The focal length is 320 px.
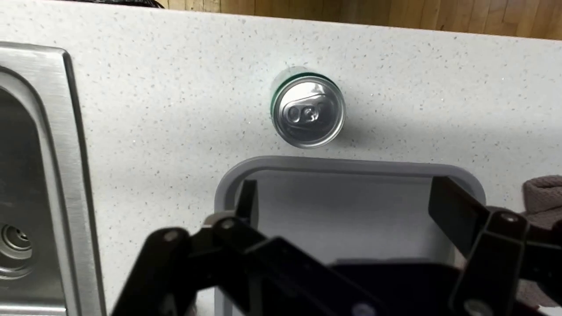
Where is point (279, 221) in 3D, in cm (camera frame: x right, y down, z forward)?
(-0.6, 7.9, 37.3)

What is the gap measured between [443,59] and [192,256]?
32.0cm

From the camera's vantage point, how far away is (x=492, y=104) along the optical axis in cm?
34.2

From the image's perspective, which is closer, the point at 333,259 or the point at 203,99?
the point at 203,99

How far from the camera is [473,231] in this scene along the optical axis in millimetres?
123

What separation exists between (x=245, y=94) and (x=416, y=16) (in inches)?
39.20

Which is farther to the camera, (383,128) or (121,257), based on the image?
(121,257)

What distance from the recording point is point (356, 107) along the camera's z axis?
338 millimetres

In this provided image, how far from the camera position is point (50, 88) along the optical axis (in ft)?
1.045

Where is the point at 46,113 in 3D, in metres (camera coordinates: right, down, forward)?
(-0.243, -0.042, 0.328)

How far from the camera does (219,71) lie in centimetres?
32.2

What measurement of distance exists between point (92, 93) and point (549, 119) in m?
0.484

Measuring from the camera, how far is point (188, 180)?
0.356 m

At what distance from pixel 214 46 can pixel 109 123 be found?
0.451ft

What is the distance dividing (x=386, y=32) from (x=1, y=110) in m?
0.511

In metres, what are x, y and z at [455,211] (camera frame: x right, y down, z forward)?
(0.073, 0.024, 0.136)

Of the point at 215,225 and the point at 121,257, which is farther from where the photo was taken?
the point at 121,257

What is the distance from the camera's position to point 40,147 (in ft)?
1.131

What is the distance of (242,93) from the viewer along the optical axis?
330 mm

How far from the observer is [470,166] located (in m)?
0.363

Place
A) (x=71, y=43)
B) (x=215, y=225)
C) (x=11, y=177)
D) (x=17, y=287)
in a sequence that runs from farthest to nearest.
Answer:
(x=17, y=287), (x=11, y=177), (x=71, y=43), (x=215, y=225)

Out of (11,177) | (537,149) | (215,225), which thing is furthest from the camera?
(11,177)

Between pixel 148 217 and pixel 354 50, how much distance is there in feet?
0.953
